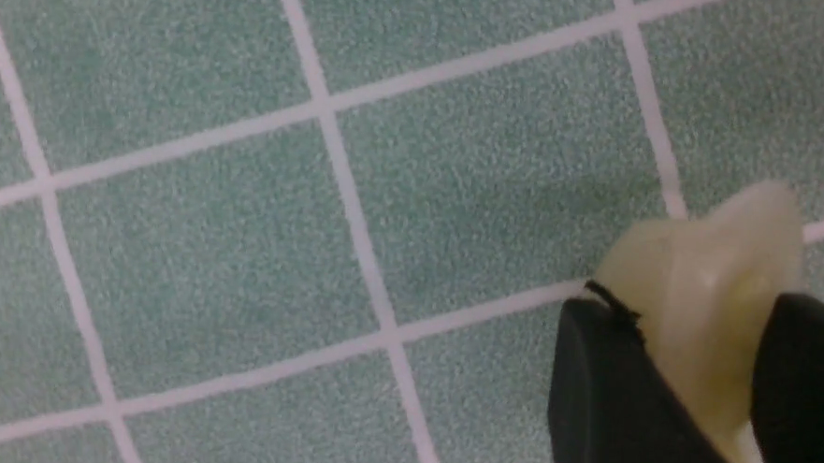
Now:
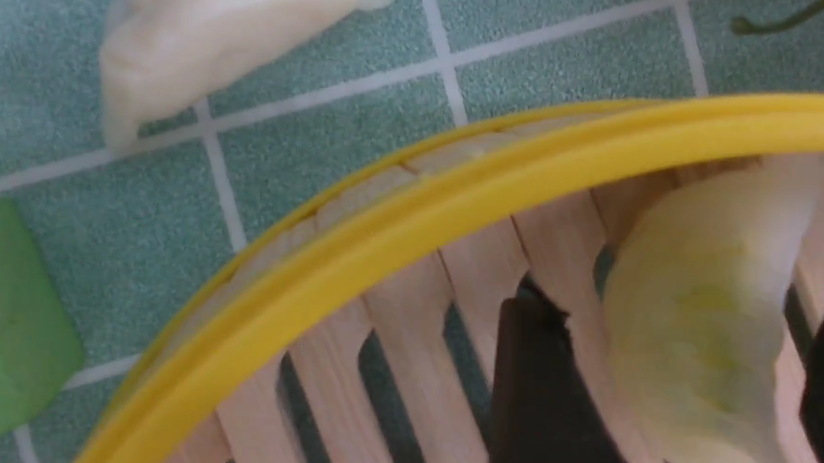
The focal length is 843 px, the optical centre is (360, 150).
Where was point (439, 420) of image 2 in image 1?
out of view
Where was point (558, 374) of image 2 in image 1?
on the gripper
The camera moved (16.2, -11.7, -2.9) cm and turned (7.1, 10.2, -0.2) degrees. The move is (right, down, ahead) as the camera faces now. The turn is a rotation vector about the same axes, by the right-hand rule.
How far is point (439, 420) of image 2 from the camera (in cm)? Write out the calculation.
Same point in image 1: out of view, so can't triangulate
Depth ≈ 14.4 cm
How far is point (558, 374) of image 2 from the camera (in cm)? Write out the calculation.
Same point in image 1: it moves with the camera, so can't triangulate
Depth ≈ 9.5 cm
